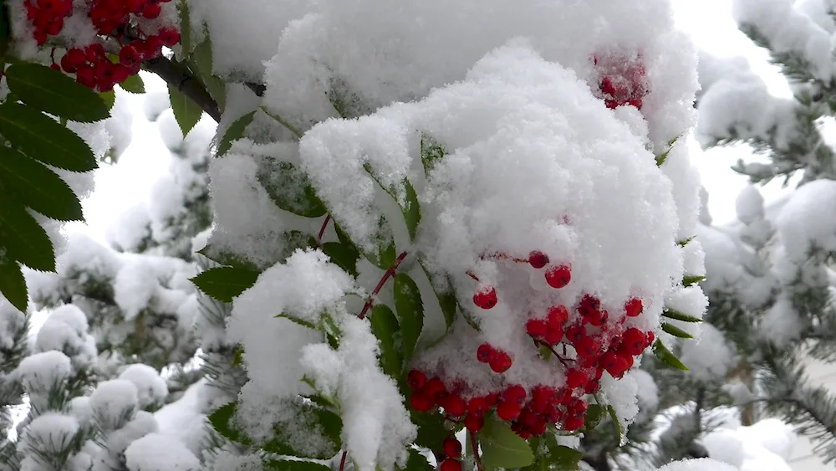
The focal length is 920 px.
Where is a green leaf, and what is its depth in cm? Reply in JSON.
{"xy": [409, 312], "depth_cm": 32.0}
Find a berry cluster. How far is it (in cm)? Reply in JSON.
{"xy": [544, 401], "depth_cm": 33.6}
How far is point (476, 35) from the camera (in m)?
0.37
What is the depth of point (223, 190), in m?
0.34
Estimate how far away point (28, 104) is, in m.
0.41
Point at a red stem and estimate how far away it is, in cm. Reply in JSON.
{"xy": [381, 284], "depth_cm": 32.5}
